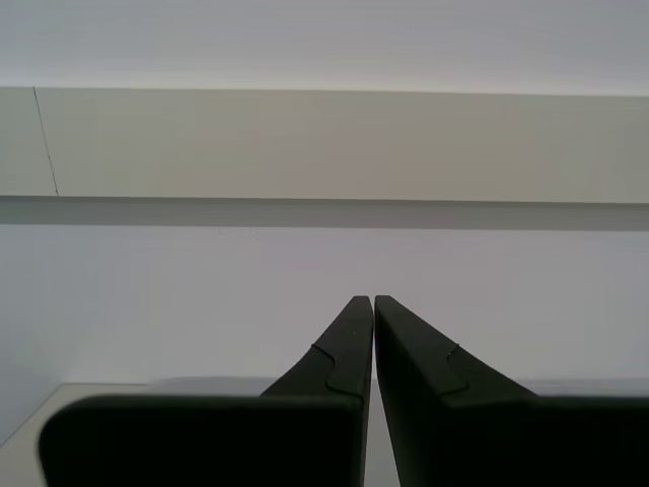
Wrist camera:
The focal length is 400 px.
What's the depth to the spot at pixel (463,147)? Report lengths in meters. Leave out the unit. 0.423
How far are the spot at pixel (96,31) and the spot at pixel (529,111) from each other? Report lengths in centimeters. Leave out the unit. 45.5
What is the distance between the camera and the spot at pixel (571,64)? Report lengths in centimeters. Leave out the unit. 41.5
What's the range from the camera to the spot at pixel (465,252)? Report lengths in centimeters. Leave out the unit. 51.0
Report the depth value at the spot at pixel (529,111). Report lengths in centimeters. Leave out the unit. 41.0
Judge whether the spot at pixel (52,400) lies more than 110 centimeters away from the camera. No.
